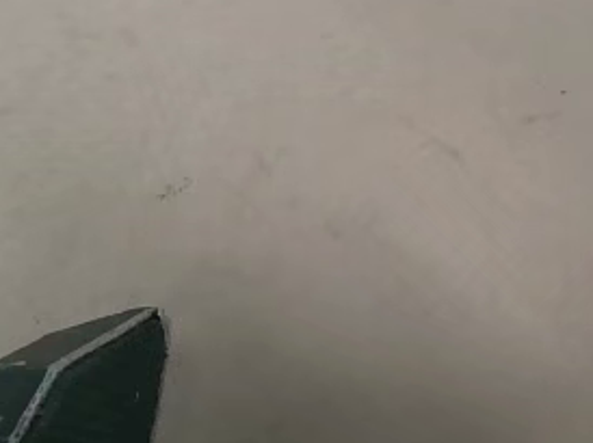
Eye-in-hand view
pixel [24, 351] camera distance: 8 cm
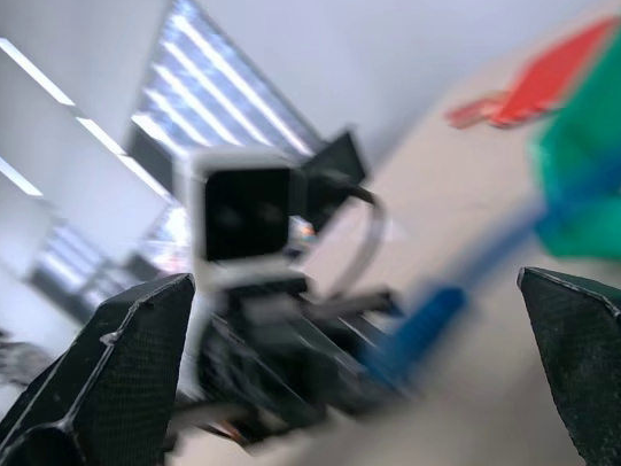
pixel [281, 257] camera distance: 21 cm
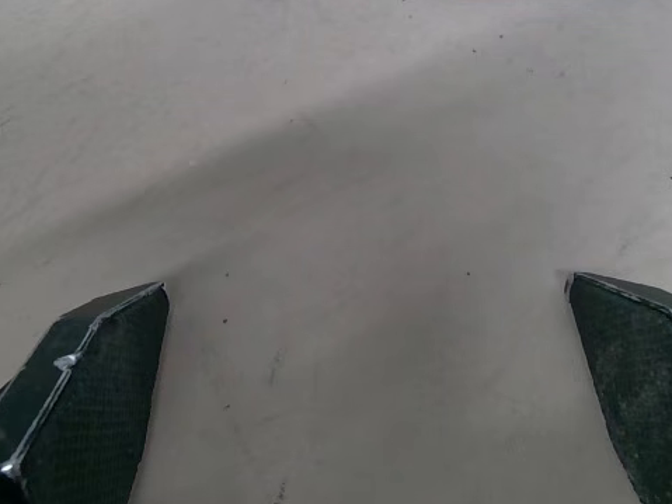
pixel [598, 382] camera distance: 9 cm
